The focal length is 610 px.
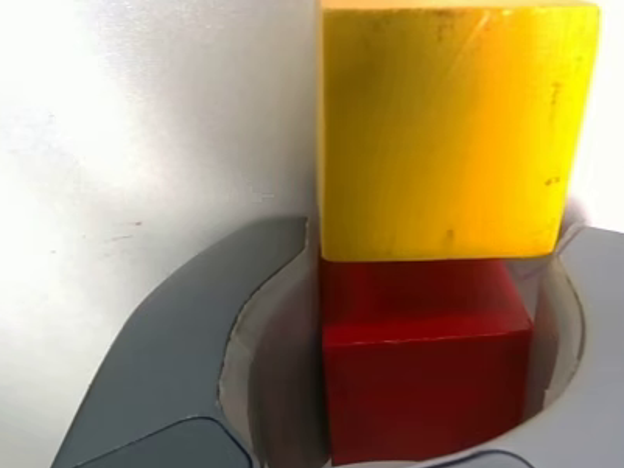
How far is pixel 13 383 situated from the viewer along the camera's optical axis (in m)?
0.162

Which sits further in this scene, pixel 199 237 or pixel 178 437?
pixel 199 237

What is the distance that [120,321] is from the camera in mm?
154

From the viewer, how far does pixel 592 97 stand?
0.431ft

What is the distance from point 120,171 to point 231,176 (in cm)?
2.4

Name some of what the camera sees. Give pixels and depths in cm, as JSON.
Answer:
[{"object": "yellow cube", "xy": [447, 125], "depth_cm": 8.8}, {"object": "red cube", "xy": [424, 375], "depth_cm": 10.7}]

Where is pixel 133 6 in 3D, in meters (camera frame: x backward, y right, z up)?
(-0.121, -0.035, 0.044)

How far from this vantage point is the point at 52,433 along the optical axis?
0.170 m

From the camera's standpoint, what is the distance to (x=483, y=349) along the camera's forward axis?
104mm

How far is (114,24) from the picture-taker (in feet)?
0.401

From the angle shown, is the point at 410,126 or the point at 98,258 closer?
the point at 410,126

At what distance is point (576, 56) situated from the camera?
8.4cm

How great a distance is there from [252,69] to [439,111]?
52 mm

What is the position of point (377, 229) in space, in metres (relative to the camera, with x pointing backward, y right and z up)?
(-0.096, 0.010, 0.001)

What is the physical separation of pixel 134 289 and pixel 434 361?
0.080 m

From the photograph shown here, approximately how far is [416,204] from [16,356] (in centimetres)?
12.0

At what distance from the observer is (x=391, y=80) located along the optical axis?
0.281ft
